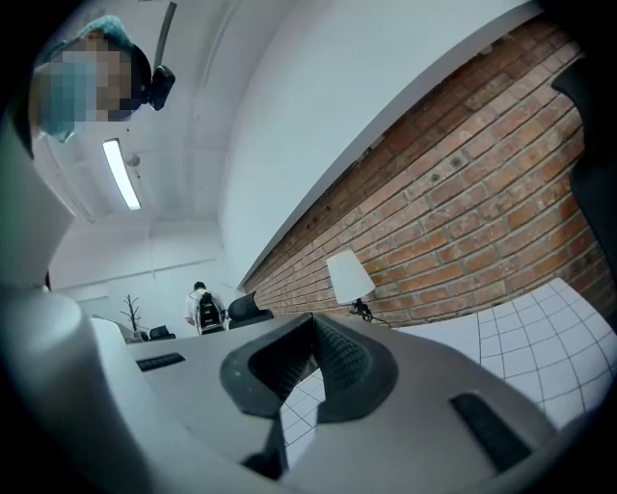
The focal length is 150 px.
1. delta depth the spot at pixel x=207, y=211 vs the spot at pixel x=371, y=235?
Roughly 82.2 inches.
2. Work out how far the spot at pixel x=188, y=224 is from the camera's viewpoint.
Roughly 101.9 inches.
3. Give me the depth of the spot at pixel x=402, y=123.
Roughly 15.1 inches.
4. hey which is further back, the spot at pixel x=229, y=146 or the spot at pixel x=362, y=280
The spot at pixel x=229, y=146.
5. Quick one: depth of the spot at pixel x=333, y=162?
Roughly 19.4 inches.
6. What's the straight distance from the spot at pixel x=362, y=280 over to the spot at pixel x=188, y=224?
Roughly 140.5 inches.
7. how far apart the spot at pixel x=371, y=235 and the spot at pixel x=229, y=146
Roughly 84.5 inches.
